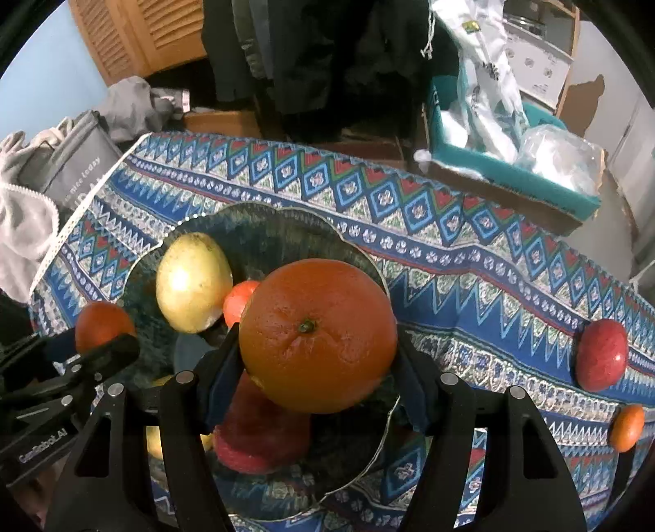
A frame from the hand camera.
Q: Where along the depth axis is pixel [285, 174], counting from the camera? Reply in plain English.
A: I'd estimate 0.260 m.
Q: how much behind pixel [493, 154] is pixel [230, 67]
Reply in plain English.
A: 0.079 m, approximately.
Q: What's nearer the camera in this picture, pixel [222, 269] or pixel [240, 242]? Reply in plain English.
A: Pixel [222, 269] is nearer.
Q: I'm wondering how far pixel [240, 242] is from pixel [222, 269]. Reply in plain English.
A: roughly 0.048 m
